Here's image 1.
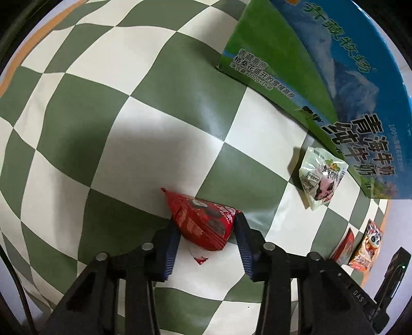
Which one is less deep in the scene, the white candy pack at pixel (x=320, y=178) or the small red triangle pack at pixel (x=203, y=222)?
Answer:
small red triangle pack
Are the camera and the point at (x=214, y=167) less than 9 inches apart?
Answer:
Yes.
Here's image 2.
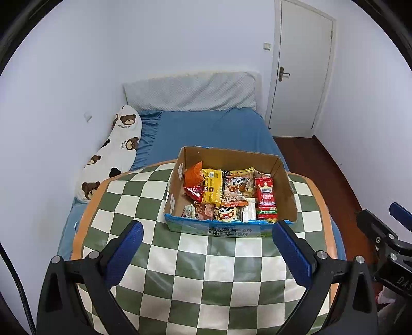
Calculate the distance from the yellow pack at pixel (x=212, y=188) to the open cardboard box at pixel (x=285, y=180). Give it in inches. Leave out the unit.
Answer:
9.1
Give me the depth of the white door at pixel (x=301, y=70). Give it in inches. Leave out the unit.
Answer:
53.2
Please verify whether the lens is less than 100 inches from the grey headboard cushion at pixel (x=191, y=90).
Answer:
Yes.
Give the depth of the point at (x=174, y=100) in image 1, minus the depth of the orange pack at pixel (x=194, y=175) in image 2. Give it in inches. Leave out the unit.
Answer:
-15.3
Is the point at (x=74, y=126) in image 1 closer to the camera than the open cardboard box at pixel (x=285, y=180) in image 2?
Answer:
Yes.
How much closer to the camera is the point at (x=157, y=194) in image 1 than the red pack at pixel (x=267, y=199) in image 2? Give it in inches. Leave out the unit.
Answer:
13.7
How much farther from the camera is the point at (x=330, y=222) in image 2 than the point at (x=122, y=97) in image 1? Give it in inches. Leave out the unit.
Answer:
13.7
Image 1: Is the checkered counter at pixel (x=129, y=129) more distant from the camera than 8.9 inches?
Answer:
No.
